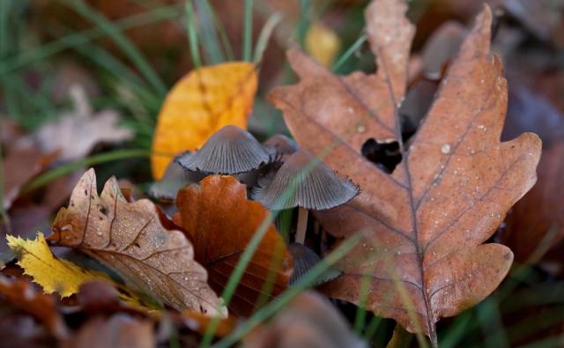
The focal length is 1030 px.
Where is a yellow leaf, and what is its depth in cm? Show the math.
Location: (64, 271)
Opposite edges: (8, 243), (156, 312)
Span in the image = √((156 − 8)² + (312 − 243)²) = 163 px
Physical span ≈ 4.2 cm
Depth = focal length × physical span ÷ span in the image = 1030 × 4.2 ÷ 163 = 26.5 cm
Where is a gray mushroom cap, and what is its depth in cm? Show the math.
Location: (305, 185)
Opposite edges: (253, 189), (355, 185)
Span in the image = √((355 − 253)² + (189 − 185)²) = 102 px
Physical span ≈ 2.7 cm
Depth = focal length × physical span ÷ span in the image = 1030 × 2.7 ÷ 102 = 27.3 cm
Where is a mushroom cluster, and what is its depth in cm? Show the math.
Location: (264, 178)
Opposite edges: (178, 155), (347, 201)
Span in the image = √((347 − 178)² + (201 − 155)²) = 175 px
Physical span ≈ 4.7 cm
Depth = focal length × physical span ÷ span in the image = 1030 × 4.7 ÷ 175 = 27.7 cm
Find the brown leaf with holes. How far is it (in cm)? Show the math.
Location: (135, 245)
Opposite edges: (71, 199), (223, 308)
Span in the image = √((223 − 71)² + (308 − 199)²) = 187 px
Physical span ≈ 4.8 cm
Depth = focal length × physical span ÷ span in the image = 1030 × 4.8 ÷ 187 = 26.4 cm
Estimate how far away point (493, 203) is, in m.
0.28
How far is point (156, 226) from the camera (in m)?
0.25
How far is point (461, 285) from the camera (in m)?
0.27
